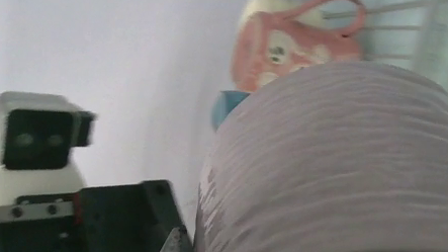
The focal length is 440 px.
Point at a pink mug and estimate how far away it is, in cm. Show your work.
Position in the image: (282, 47)
Endpoints: (231, 59), (365, 18)
Size in pixels = sqrt((365 - 231)^2 + (59 - 18)^2) = 140 px
True size: about 14.5 cm
Distance = focal length * true size / size in pixels = 440 * 14.5 / 140 = 45.6 cm
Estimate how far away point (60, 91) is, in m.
0.68
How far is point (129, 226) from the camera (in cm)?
27.6
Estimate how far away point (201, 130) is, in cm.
76.2
